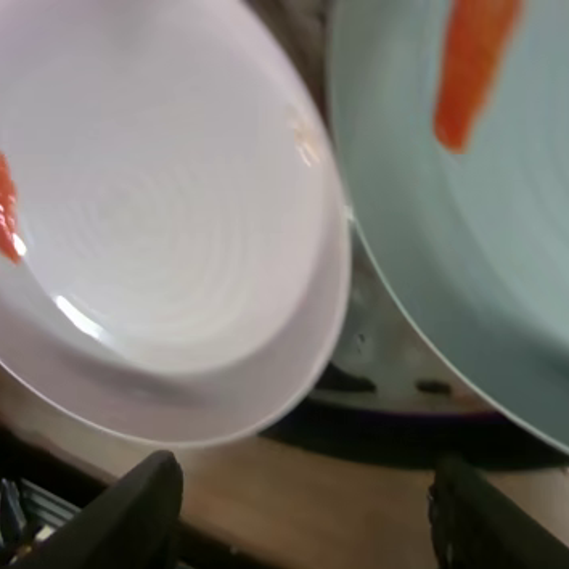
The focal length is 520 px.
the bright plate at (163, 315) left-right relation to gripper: Left.
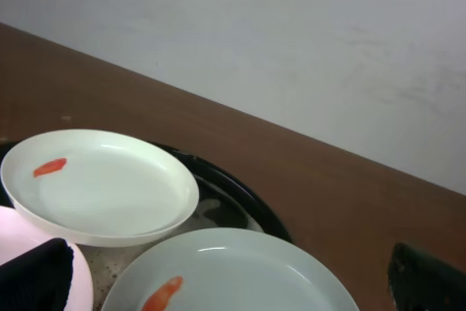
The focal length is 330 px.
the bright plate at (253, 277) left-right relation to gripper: Right.
